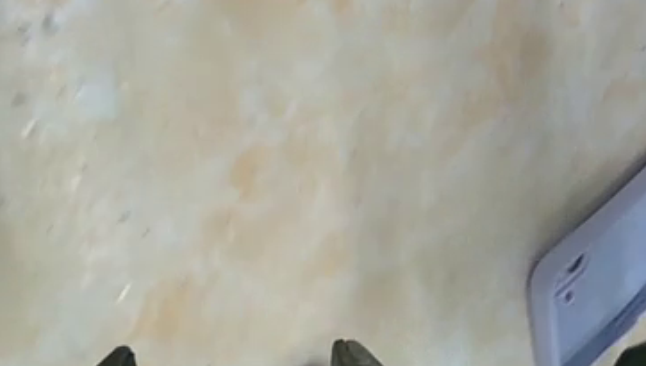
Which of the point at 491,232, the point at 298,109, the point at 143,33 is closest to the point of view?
the point at 143,33

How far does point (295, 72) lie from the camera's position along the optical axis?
0.236m

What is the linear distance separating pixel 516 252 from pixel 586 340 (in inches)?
3.39

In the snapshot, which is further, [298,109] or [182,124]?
[298,109]

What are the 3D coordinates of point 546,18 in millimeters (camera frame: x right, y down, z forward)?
(84, -62, 314)

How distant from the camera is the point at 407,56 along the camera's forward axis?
26.7cm

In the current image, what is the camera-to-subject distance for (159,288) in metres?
0.219

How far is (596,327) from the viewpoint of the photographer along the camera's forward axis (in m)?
0.394

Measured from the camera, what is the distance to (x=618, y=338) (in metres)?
0.395

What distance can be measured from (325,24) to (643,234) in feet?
0.774

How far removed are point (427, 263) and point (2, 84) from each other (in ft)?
0.578

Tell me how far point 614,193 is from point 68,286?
27.5 centimetres

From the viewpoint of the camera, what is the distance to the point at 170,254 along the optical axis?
0.219 m

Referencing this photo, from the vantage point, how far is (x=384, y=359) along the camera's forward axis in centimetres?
29.5

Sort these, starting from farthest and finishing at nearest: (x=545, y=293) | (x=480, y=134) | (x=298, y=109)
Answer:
(x=545, y=293) > (x=480, y=134) > (x=298, y=109)

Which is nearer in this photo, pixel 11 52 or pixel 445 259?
pixel 11 52

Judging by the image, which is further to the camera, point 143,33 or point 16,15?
point 143,33

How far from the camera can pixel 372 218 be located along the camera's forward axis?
273mm

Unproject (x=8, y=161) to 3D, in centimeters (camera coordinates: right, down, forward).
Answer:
(-7.7, -0.5, 18.2)

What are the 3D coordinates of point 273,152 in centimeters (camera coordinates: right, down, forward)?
(-1.6, -0.9, 23.7)

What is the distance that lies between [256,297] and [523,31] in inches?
5.79

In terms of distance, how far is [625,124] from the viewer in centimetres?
37.3

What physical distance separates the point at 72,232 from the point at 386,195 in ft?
0.386
